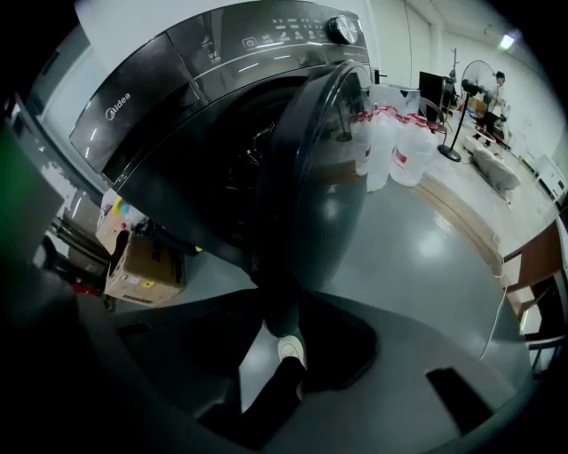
> Distance of point (402, 258) from the lens (inches)? Number only.
23.1
> Distance of point (382, 247) from the lens (inches)? Number only.
25.4
> Distance of point (202, 264) from the lens (inches)? Number only.
36.4
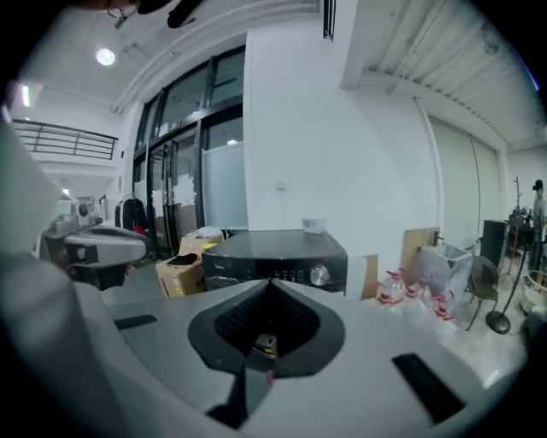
> Distance of the round knob @ (320, 275) from the lens (inches)? Number only.
15.5
> Distance of point (361, 120) from the lens (inches)? Number only.
41.8
> Distance of point (232, 143) from the lens (inches)? Number only.
70.6
